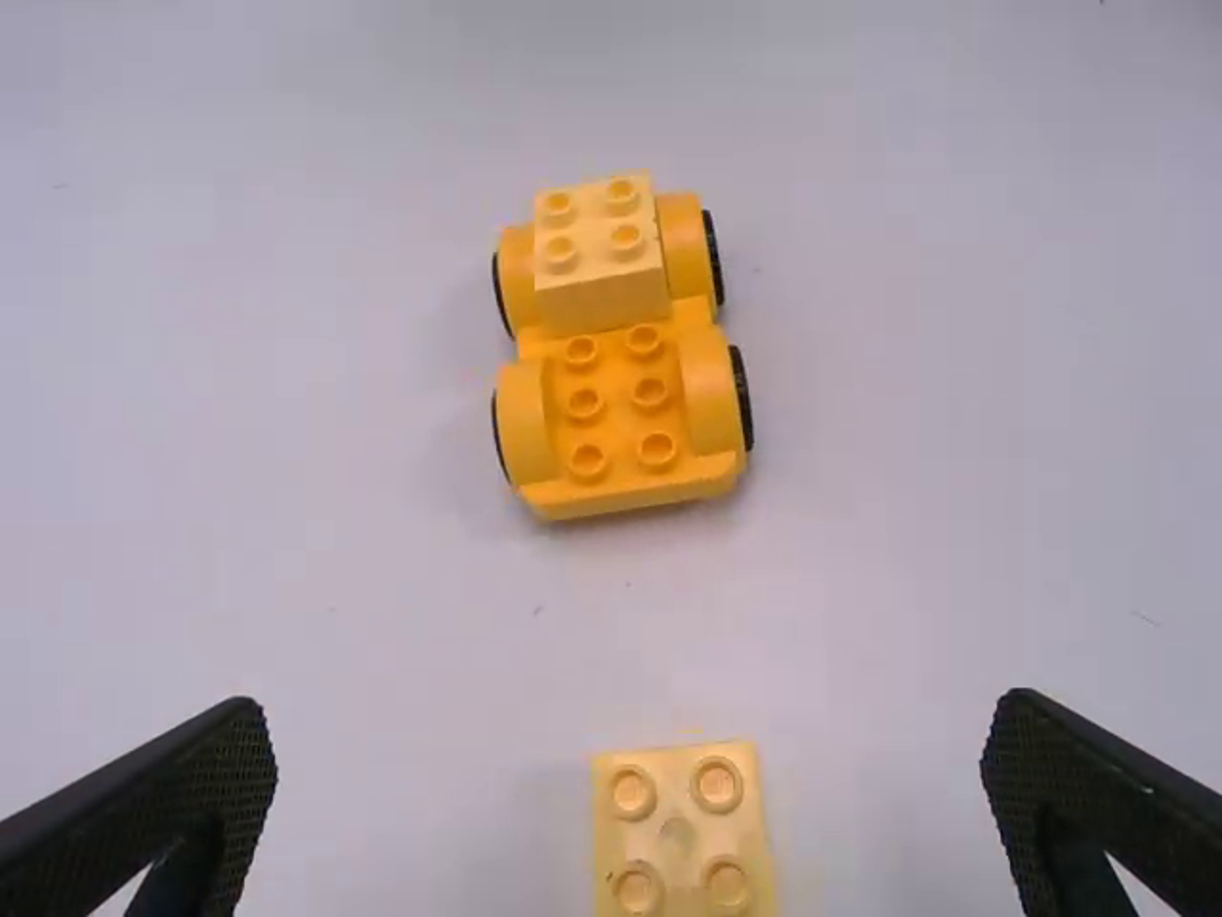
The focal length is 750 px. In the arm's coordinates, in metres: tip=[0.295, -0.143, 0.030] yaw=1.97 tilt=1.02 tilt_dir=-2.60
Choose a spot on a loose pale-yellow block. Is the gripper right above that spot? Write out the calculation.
Loose pale-yellow block: at (678, 833)
Going straight down, the gripper lands at: (693, 789)
Gap right in the image: about -0.003 m
Gap up in the image: about -0.006 m
Image right, in the arm's axes = (cos(yaw), sin(yaw)) = (cos(1.97), sin(1.97)) = (-0.389, 0.921)
Image up, in the arm's axes = (-sin(yaw), cos(yaw)) = (-0.921, -0.389)
Move = gap right * image right + gap up * image up = -0.003 * (-0.389, 0.921) + (-0.006) * (-0.921, -0.389) = (0.007, 0.000) m
New position = tip + move = (0.295, -0.143) + (0.007, 0.000) = (0.302, -0.143) m
Length of the move = sqrt(0.007^2 + 0.000^2) = 0.007 m
Lined up (within 0.02 m)? 0.007 < 0.02, so yes
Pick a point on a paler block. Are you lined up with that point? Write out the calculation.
Paler block: at (602, 287)
Going straight down, the gripper lands at: (693, 789)
Gap right in the image: about -0.013 m
Gap up in the image: about 0.109 m
Image right, in the arm's axes = (cos(yaw), sin(yaw)) = (cos(1.97), sin(1.97)) = (-0.389, 0.921)
Image up, in the arm's axes = (-sin(yaw), cos(yaw)) = (-0.921, -0.389)
Move = gap right * image right + gap up * image up = -0.013 * (-0.389, 0.921) + 0.109 * (-0.921, -0.389) = (-0.095, -0.054) m
New position = tip + move = (0.295, -0.143) + (-0.095, -0.054) = (0.200, -0.197) m
Length of the move = sqrt((-0.095)^2 + (-0.054)^2) = 0.109 m
Lined up (within 0.02 m)? 0.109 >= 0.02, so no
